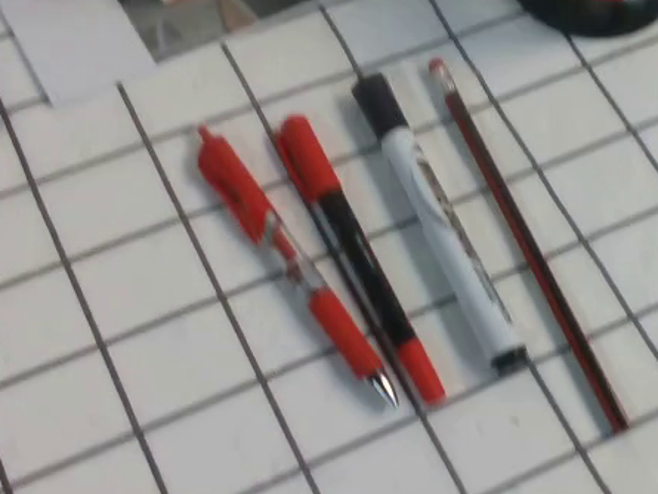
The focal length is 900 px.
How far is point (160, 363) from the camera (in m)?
0.343
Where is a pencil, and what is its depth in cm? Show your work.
Location: (496, 182)
Endpoints: (433, 61), (622, 430)
Size in the image = √((622 − 433)² + (430 − 61)²) = 415 px
Actual size ≈ 18.1 cm
Distance from the camera = focal length × actual size ÷ size in the image = 900 × 18.1 ÷ 415 = 39.3 cm
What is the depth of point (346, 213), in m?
0.362
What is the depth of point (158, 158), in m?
0.377
